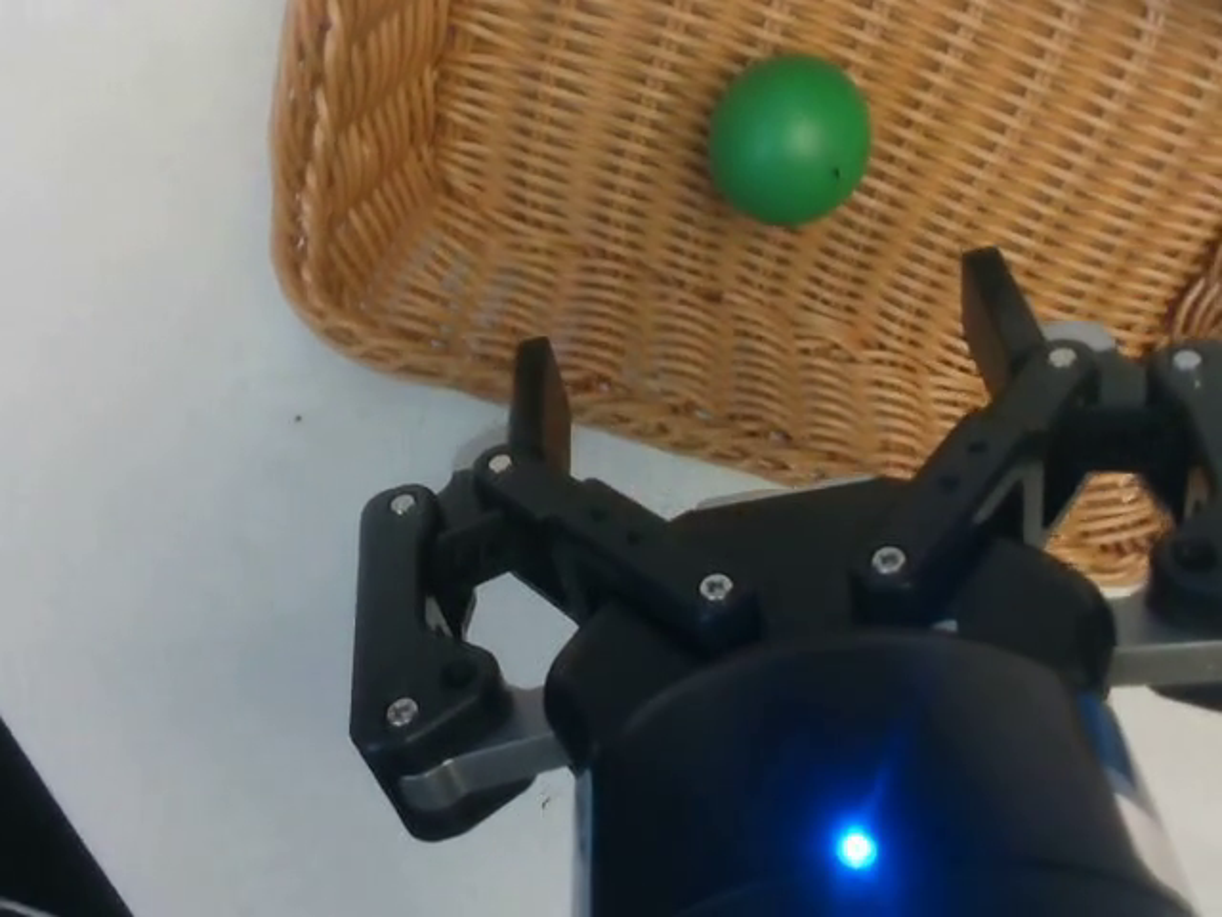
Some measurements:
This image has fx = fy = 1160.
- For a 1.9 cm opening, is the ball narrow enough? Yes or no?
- No
